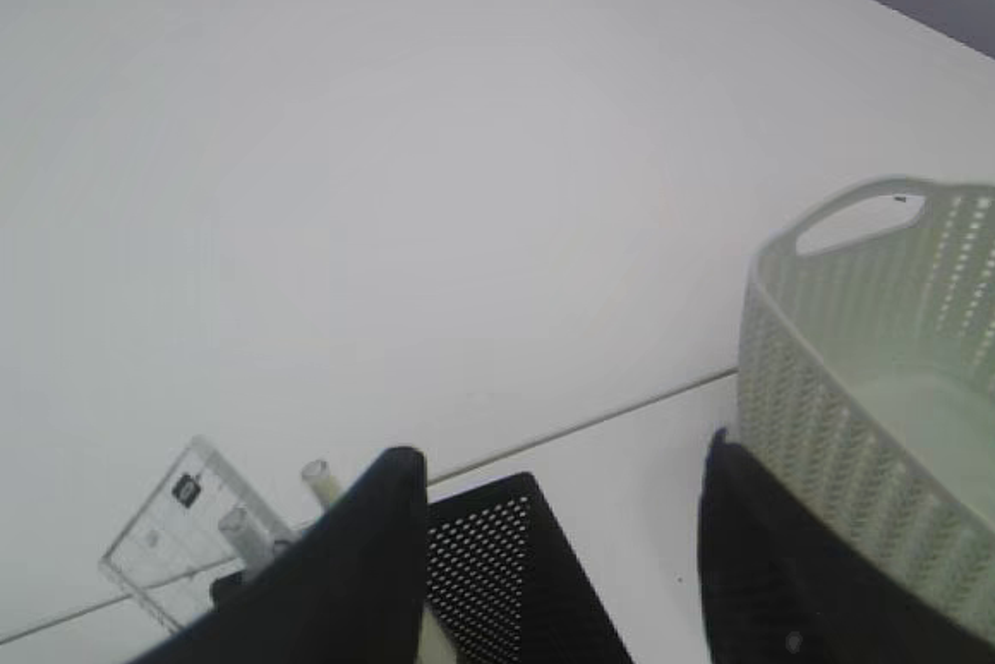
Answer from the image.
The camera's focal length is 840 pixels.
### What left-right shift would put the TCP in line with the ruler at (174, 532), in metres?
Left by 0.069 metres

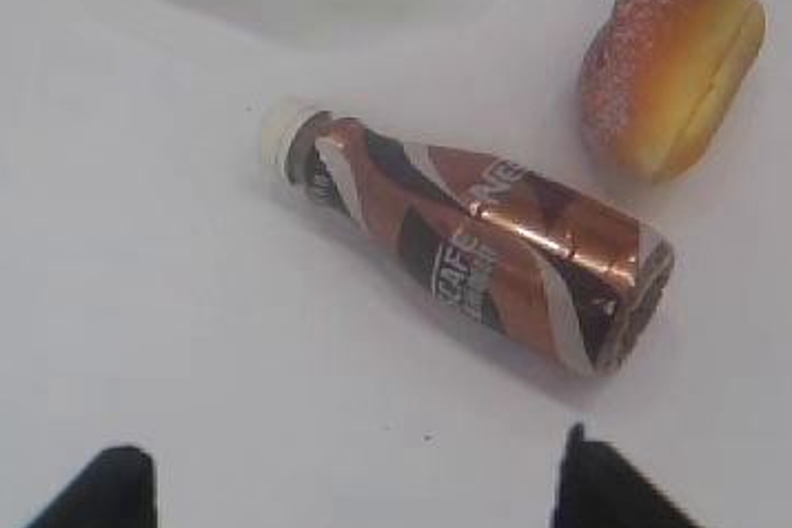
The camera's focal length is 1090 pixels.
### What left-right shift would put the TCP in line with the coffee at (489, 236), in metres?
Right by 0.050 metres

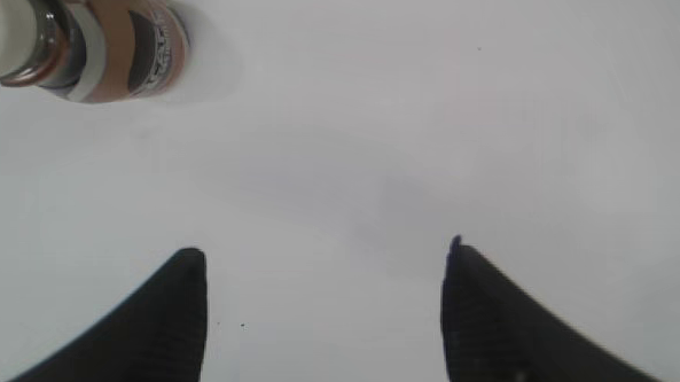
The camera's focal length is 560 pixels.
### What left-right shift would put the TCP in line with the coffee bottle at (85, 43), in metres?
Left by 0.088 metres

